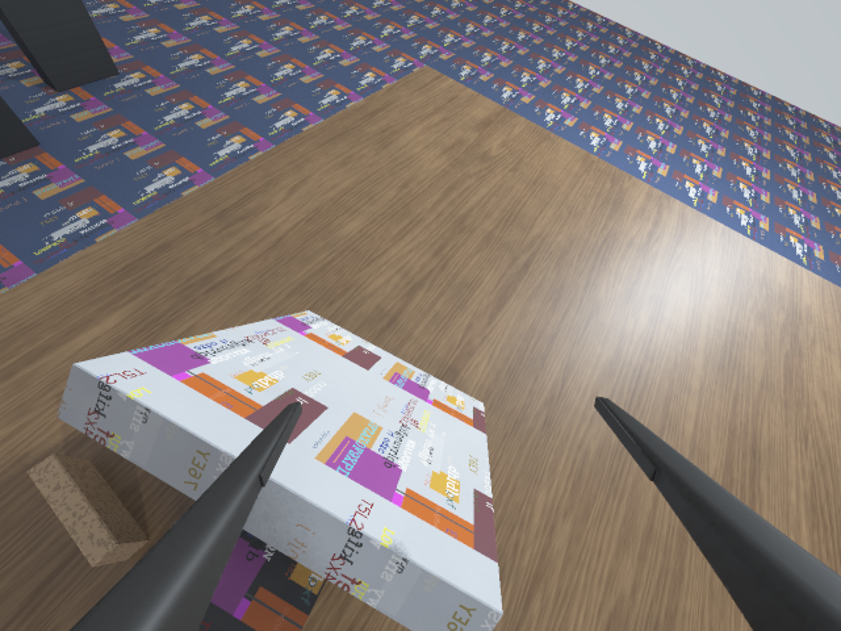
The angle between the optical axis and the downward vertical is 32 deg.
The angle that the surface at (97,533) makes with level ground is 1 deg.
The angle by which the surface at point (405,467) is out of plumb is 42 deg.
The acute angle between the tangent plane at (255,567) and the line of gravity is 90 deg.
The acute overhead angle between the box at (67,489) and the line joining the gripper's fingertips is 41 deg.
